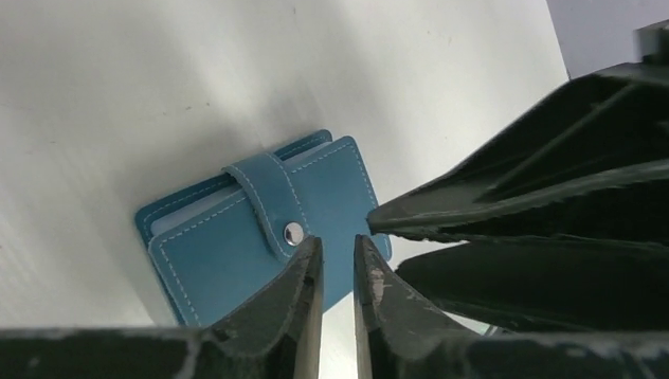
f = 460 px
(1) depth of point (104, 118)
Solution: It's roughly 17 centimeters from the lens.
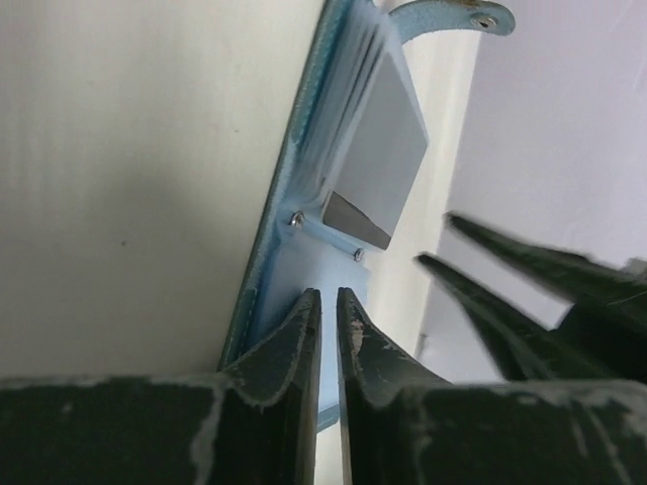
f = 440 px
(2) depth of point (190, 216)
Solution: It's roughly 9 centimeters from the lens.
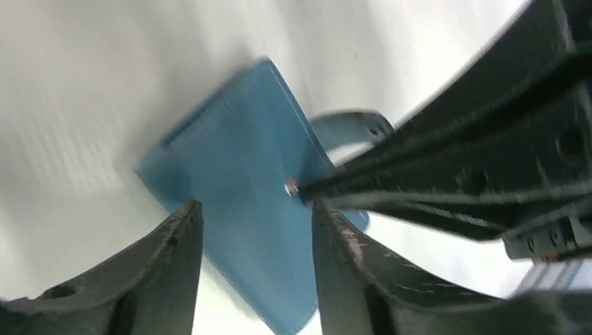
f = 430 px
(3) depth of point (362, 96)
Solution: It's roughly 25 centimeters from the lens.
